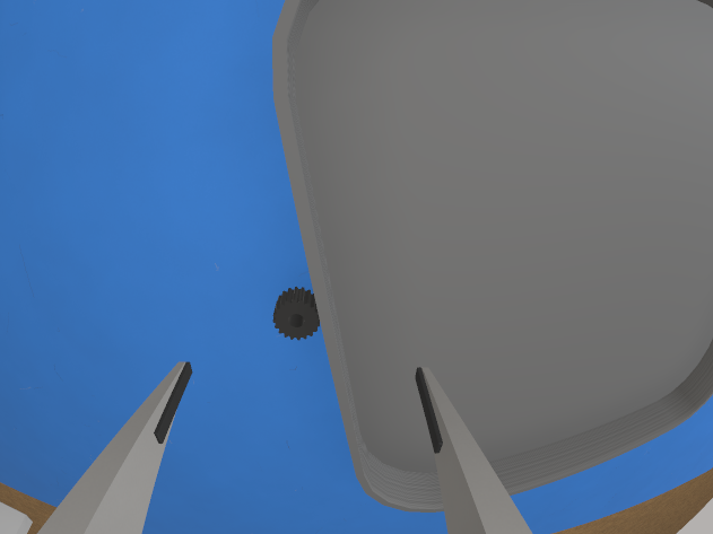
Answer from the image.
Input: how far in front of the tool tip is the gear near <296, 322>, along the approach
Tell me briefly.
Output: 0.026 metres ahead.
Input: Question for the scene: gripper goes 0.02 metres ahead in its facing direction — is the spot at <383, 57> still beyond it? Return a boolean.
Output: True
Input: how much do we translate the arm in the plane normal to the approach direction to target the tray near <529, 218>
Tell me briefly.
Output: Adjust 0.101 metres right and 0.054 metres up.
